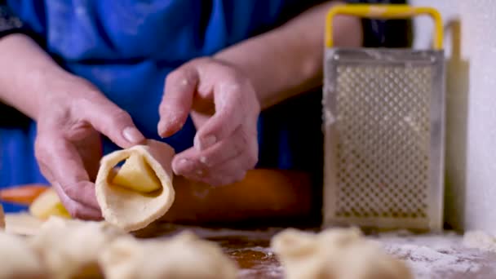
Need the closer of the yellow grater handle seen at (385,15) and the surface at (103,121) to the camera.
surface at (103,121)
Need the closer of the metal box grater seen at (383,131) and the raw dough seen at (132,200) to the camera.
raw dough
The surface at (263,183) — depth, in cm? Leave out the unit.
92.6
Does the surface at (92,19) sit beyond the 40cm mark from the camera? Write 1 for yes and 0 for no.
1
How far back from the lens is the surface at (253,68), in cm? Leave out the unit.
90.7
